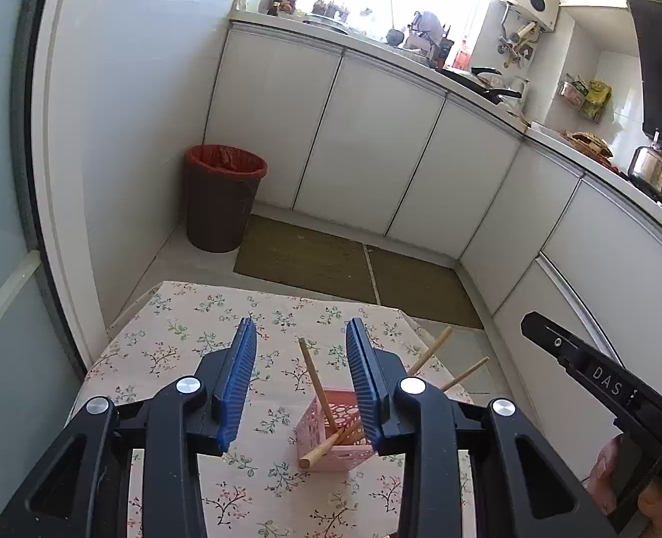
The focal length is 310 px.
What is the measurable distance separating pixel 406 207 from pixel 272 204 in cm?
54.5

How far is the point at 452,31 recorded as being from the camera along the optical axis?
4.126 ft

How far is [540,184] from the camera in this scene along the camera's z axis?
0.938m

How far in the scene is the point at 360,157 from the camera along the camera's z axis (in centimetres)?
109.1

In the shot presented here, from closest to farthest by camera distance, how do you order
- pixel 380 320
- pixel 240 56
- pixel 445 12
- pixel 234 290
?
pixel 234 290 → pixel 380 320 → pixel 240 56 → pixel 445 12

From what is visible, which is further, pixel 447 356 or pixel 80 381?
pixel 447 356

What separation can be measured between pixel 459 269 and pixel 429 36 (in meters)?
1.133

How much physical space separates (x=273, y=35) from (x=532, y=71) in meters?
1.509

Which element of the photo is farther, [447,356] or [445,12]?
[445,12]

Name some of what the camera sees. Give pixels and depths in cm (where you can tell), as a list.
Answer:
- pink slotted basket (336,451)
- floral tablecloth (184,345): 40.2 cm
- red liner (239,164)

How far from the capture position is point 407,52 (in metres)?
1.228

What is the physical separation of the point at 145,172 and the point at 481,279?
4.185 ft

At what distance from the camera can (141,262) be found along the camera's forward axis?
0.757 m

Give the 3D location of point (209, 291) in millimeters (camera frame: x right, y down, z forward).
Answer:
(-204, 39, 496)

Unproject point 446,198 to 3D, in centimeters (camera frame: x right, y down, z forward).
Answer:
(48.4, -28.6, 120.6)

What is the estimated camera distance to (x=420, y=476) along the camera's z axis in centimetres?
5.3

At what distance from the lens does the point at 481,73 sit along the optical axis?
3.615 ft

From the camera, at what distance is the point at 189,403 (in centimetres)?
7.1
